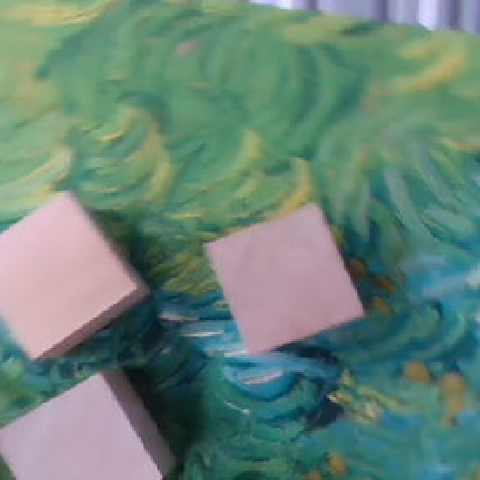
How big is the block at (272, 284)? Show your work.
Real span ≈ 5.7 cm
Endpoints: (228, 302), (341, 257)
Span in the image = sqrt((341 - 228)^2 + (302 - 257)^2) = 122 px
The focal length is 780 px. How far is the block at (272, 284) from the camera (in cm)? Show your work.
Distance = focal length * real span / span in the image = 780 * 5.7 / 122 = 36.4 cm
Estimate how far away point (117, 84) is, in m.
0.43
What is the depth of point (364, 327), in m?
0.43
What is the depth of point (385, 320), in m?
0.43
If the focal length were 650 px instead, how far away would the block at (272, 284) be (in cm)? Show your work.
Distance = focal length * real span / span in the image = 650 * 5.7 / 122 = 30.4 cm
